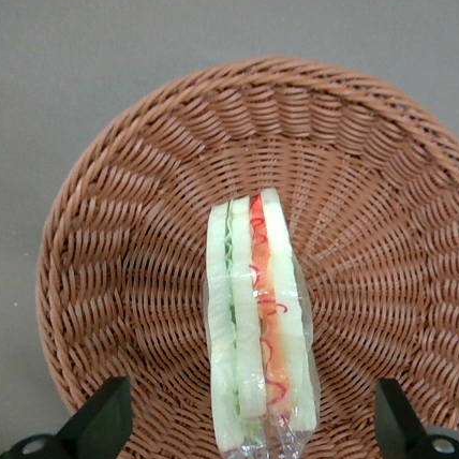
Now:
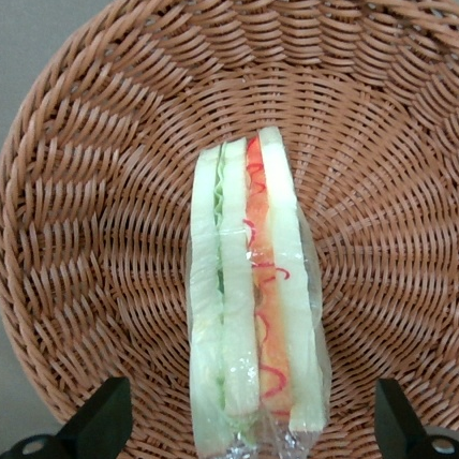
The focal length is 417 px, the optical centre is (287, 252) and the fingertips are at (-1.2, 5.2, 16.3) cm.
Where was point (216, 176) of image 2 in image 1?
[225, 228]
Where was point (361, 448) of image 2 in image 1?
[346, 457]
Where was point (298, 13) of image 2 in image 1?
[292, 102]
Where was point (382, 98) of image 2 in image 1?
[359, 164]
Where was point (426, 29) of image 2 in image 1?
[391, 119]
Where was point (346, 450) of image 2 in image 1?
out of view
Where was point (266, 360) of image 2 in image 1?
[270, 375]
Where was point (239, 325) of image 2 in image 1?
[250, 348]
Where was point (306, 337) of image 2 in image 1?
[301, 358]
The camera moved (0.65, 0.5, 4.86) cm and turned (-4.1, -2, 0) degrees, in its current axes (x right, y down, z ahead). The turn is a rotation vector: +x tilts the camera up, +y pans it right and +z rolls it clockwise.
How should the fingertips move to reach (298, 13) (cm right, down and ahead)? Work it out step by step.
Match in image 1: (292, 102)
Lens distortion: small
Without the rotation = (292, 102) rotated by (4.1, 2, 0) degrees = (307, 67)
Shift in y = 67 − 13 = 54 px
Pixels from centre = 67 − 252 = -185 px
Depth = (focal length × move down − pixels from centre × move ahead) ÷ shift = (417 × 0.5 − (-185) × 4.86) ÷ 54 = (208.5 − (-899.1)) ÷ 54 = 1107.6 ÷ 54 = 20.5 cm
Right of the camera = (x − centre x) × depth ÷ focal length = (298 − 287) × 20.5 ÷ 417 = 0.5 cm
Down from the camera = (y − centre y) × depth ÷ focal length = (13 − 252) × 20.5 ÷ 417 = -11.7 cm
From the fingertips = (right, down, depth) − fingertips = (0.5, -11.7, 20.5) − (-1.2, 5.2, 16.3) = (1.7, -16.9, 4.2) cm
Between the fingers? no
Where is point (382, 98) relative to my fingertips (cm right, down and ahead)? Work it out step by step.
Match in image 1: (359, 164)
Lens distortion: small
Without the rotation = (359, 164) rotated by (4.1, 2, 0) degrees = (376, 132)
Shift in y = 132 − 98 = 34 px
Pixels from centre = 132 − 252 = -120 px
Depth = (focal length × move down − pixels from centre × move ahead) ÷ shift = (417 × 0.5 − (-120) × 4.86) ÷ 34 = (208.5 − (-583.2)) ÷ 34 = 791.7 ÷ 34 = 23.3 cm
Right of the camera = (x − centre x) × depth ÷ focal length = (382 − 287) × 23.3 ÷ 417 = 5.3 cm
Down from the camera = (y − centre y) × depth ÷ focal length = (98 − 252) × 23.3 ÷ 417 = -8.6 cm
From the fingertips = (right, down, depth) − fingertips = (5.3, -8.6, 23.3) − (-1.2, 5.2, 16.3) = (6.5, -13.8, 7.0) cm
Between the fingers? no
